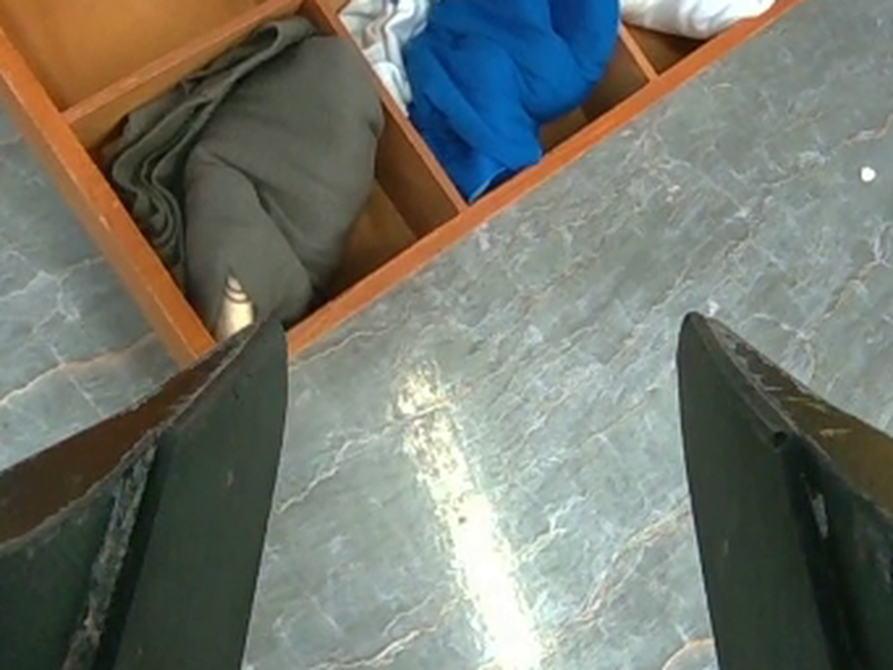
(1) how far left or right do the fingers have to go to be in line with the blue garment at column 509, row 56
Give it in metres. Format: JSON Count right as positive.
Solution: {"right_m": 0.008}
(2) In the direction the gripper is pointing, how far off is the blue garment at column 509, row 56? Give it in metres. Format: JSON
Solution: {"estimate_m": 0.164}
